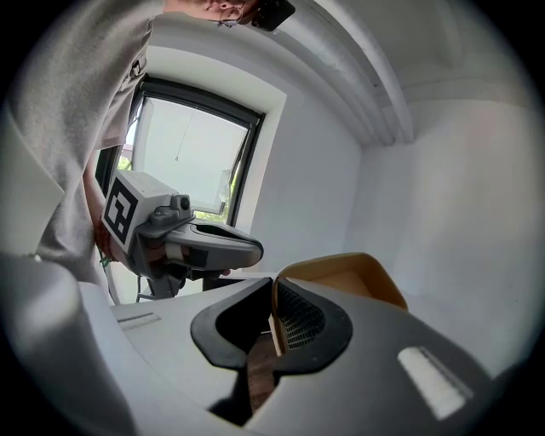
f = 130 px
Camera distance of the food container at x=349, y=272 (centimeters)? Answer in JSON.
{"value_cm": 14.8}
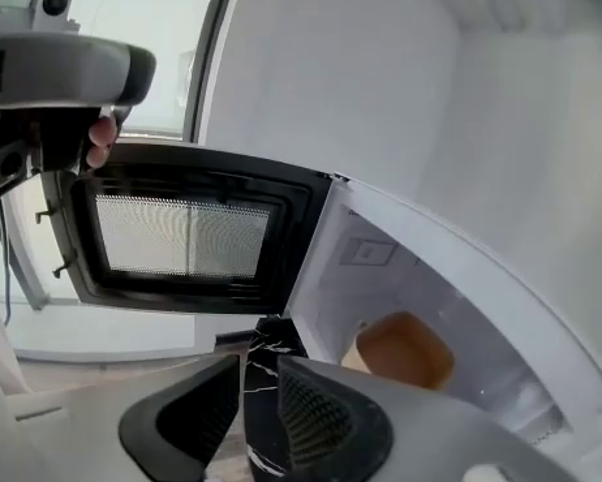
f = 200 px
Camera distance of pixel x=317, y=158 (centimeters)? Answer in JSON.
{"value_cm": 61.2}
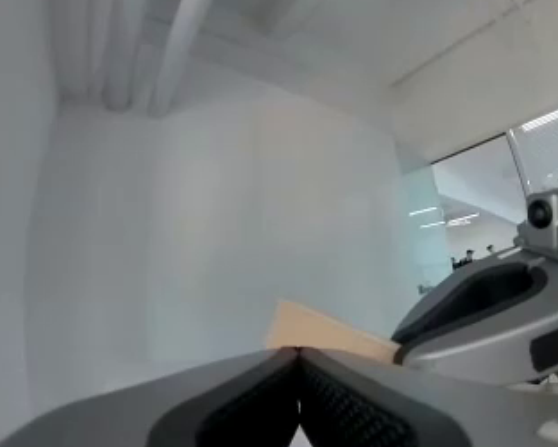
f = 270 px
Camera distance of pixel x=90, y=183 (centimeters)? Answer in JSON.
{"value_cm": 103.7}
